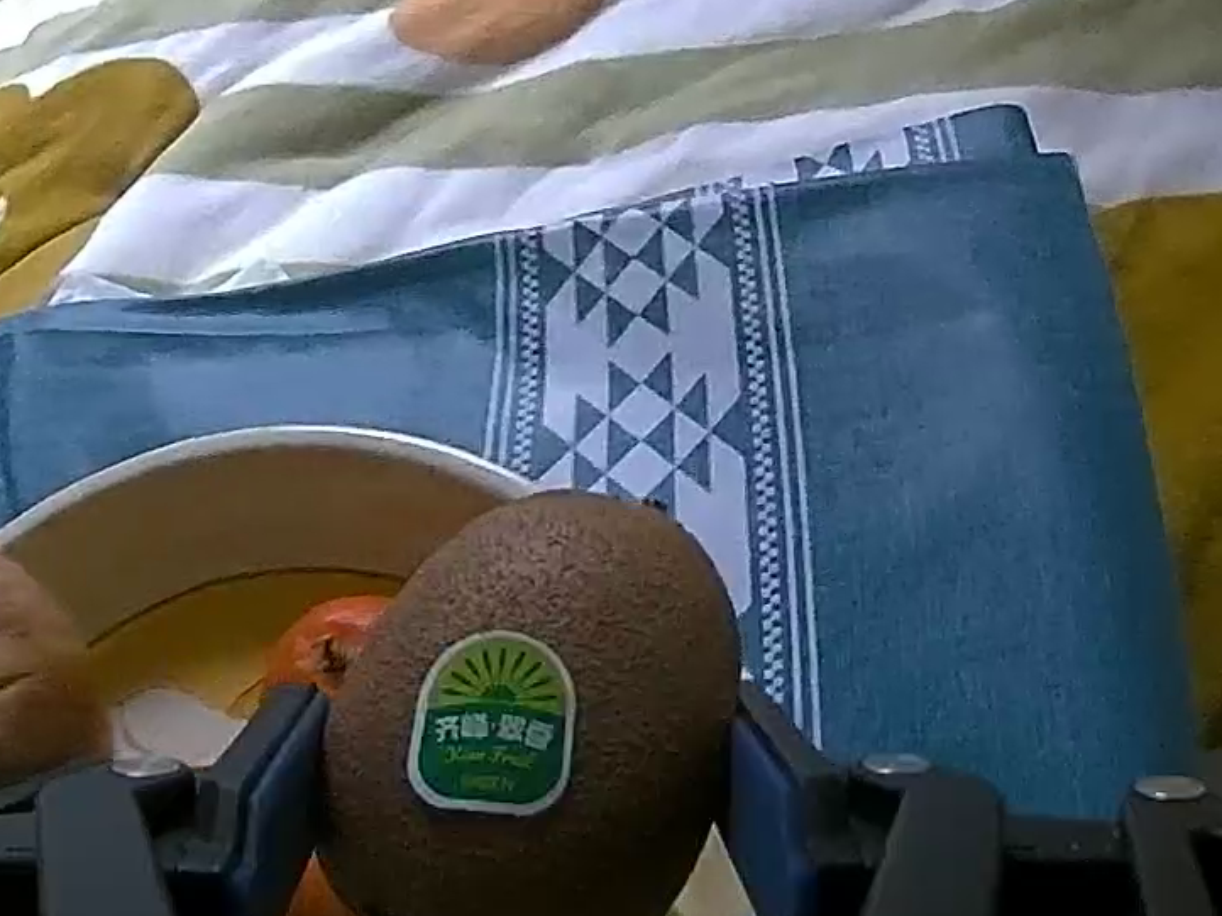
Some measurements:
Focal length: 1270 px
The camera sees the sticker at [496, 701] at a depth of 12 centimeters.
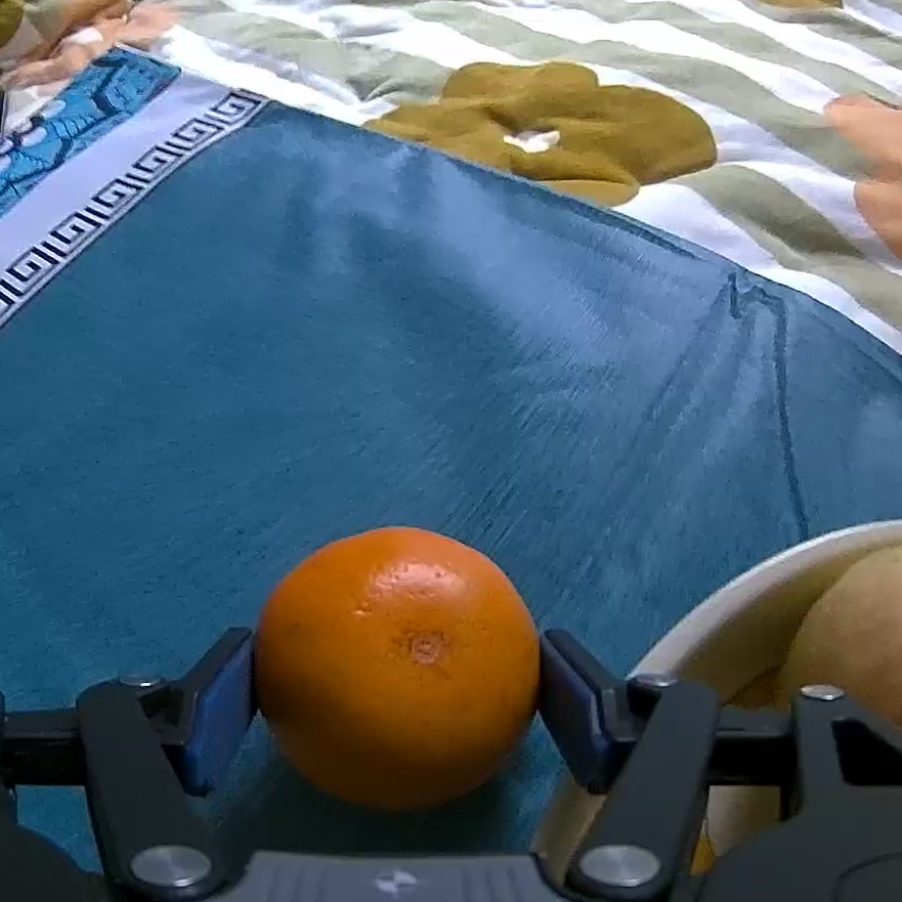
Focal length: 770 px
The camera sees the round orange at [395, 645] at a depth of 12 centimeters.
